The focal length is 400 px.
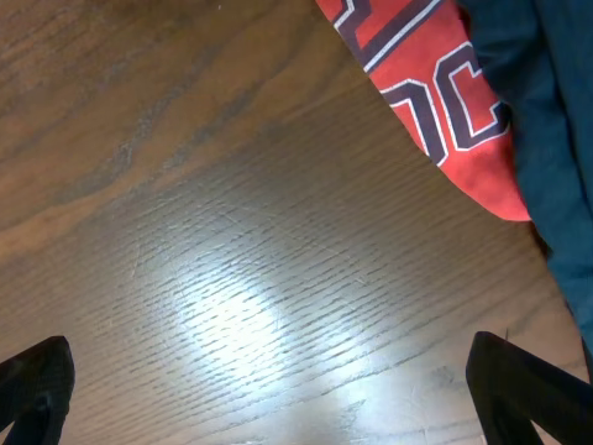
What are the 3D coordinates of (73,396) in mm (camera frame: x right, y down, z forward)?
(-141, 110, 242)

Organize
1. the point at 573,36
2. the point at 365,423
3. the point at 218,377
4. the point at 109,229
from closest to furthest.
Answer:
the point at 573,36 < the point at 109,229 < the point at 218,377 < the point at 365,423

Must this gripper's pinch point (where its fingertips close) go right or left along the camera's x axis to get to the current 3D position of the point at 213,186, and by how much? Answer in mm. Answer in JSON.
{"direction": "left", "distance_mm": 37}

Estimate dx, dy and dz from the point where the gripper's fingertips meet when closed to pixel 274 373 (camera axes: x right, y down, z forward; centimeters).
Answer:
(-0.6, 6.0, 15.4)

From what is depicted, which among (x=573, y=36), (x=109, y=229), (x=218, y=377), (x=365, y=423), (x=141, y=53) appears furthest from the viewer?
(x=365, y=423)

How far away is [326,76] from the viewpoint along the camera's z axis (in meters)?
0.196

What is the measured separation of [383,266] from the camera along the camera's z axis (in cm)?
23.2

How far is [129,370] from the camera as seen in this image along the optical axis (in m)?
0.239

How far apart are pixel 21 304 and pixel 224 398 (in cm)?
13.4

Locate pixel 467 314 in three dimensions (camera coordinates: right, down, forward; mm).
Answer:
(102, 55, 247)

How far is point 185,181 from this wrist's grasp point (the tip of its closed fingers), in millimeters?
135

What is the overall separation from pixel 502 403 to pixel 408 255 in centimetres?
15.3

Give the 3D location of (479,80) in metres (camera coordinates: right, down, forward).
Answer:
(0.084, -0.065, 0.191)

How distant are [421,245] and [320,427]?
0.138 m

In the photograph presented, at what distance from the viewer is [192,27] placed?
183 millimetres

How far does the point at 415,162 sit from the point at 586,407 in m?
0.162

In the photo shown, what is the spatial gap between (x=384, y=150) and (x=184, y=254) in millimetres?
121

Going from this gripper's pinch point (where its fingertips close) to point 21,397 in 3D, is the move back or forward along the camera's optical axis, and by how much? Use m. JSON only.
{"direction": "back", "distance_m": 0.018}

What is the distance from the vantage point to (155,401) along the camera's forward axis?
24.8 cm

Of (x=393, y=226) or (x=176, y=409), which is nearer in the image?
(x=393, y=226)

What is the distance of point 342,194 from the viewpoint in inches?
8.50

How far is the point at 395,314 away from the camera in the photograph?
0.243m

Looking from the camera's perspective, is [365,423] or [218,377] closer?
[218,377]

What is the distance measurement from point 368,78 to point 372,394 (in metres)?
0.192

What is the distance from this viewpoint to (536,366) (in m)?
0.076

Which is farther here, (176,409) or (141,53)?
(176,409)

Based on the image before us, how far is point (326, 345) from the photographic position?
245mm
